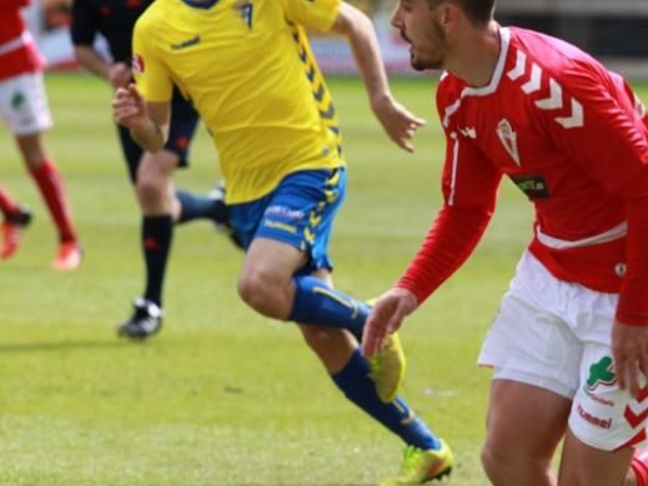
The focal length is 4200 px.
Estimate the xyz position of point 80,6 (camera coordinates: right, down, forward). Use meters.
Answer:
(-1.40, -1.36, 24.20)

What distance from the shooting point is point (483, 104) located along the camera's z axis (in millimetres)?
10037

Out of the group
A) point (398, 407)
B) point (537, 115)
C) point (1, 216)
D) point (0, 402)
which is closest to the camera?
point (537, 115)

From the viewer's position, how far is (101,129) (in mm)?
55786

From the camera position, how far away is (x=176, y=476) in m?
15.3

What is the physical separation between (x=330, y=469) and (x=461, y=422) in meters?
2.11

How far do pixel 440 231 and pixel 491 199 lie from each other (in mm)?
153

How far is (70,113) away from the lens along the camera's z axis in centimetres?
6172

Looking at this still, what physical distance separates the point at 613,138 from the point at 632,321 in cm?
43

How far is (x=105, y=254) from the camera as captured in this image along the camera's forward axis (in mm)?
29837

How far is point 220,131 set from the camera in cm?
1722

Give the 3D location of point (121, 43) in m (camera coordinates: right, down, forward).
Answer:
(-1.17, -1.15, 24.23)

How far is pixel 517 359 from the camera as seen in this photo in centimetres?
1023

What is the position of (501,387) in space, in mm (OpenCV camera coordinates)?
(431, 352, 10218)

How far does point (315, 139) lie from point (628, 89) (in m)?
6.73

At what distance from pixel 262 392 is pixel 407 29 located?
30.4 feet

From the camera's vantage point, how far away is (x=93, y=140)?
51658 millimetres

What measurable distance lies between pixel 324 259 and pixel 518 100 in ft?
21.0

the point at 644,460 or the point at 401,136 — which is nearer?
the point at 644,460

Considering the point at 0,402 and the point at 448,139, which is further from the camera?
the point at 0,402

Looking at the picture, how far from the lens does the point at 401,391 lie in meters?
19.1

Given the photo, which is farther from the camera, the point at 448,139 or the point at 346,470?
the point at 346,470

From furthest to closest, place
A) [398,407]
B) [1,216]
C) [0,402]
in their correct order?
[1,216], [0,402], [398,407]
